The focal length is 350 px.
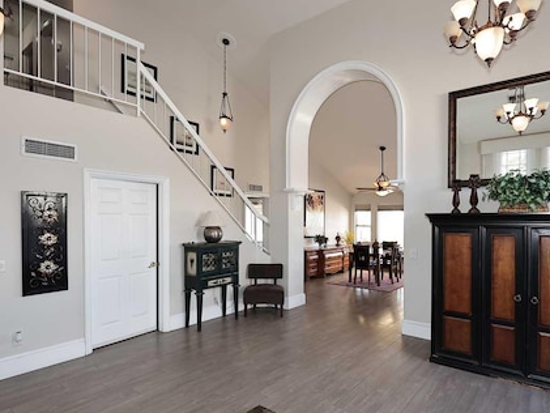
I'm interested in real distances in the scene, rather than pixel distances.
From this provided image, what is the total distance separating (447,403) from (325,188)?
841cm

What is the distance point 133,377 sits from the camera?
3.51 meters

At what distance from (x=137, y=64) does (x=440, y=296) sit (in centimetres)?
489

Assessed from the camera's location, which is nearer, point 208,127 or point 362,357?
point 362,357

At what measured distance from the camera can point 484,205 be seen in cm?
409

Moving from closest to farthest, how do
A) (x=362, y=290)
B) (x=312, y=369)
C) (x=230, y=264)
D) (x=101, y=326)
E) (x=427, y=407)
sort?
(x=427, y=407) < (x=312, y=369) < (x=101, y=326) < (x=230, y=264) < (x=362, y=290)

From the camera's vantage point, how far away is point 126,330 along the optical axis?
4.59 meters

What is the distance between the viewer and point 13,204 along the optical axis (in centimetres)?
365

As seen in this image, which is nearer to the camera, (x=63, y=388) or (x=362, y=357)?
(x=63, y=388)

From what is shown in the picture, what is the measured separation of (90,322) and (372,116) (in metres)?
6.72

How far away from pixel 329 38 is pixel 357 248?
4.85 meters

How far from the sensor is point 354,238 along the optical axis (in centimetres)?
1184

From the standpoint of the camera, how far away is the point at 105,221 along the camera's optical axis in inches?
175

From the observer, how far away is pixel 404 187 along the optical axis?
471 cm

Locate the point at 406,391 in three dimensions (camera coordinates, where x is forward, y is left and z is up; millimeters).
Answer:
(3106, -1226, -1718)

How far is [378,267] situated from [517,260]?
4996 millimetres

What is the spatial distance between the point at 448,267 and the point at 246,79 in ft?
20.4

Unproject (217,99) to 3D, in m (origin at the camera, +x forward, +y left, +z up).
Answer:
(7.89, 1.25, 2.33)

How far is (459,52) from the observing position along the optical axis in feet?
14.1

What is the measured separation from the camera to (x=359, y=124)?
8310 mm

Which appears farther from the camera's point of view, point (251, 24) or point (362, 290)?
point (362, 290)

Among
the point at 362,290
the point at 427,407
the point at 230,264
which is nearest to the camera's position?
the point at 427,407

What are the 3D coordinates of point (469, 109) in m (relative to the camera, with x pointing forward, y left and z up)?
(4.19, -2.36, 1.17)
